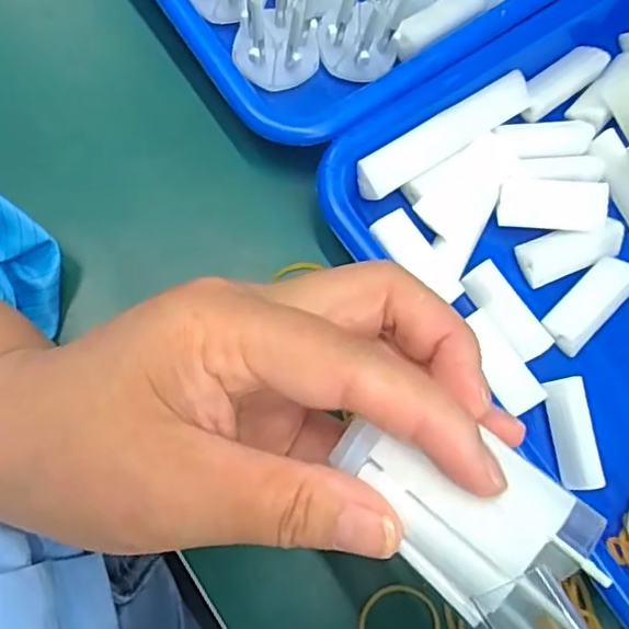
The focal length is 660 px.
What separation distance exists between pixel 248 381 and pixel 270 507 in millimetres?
31

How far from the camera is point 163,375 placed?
0.518ft

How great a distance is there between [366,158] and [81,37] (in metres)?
0.150

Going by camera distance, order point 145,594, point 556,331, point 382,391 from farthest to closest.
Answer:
point 145,594 → point 556,331 → point 382,391

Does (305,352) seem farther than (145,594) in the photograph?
No

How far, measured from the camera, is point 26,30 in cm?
31.3

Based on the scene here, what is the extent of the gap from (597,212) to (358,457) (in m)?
0.185

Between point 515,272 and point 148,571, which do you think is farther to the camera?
point 148,571

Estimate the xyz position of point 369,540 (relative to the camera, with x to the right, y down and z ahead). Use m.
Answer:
(0.014, 0.056, 0.164)

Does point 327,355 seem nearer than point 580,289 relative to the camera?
Yes

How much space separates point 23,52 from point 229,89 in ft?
0.346

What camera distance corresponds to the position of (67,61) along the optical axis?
310mm

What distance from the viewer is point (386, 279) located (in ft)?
0.617

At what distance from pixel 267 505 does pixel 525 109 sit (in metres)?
0.232

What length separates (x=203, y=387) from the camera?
0.519 ft

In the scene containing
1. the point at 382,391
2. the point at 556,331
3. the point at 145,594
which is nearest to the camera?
the point at 382,391

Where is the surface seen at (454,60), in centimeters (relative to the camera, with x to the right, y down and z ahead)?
(6.2, -11.3, 29.5)

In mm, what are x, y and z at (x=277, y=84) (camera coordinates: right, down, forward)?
(-17, -104, 302)

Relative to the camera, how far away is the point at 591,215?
0.960 ft

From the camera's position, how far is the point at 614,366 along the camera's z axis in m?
0.289

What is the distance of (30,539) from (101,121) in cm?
18.7

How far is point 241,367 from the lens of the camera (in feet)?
0.515

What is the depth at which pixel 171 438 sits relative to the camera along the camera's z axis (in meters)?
0.157
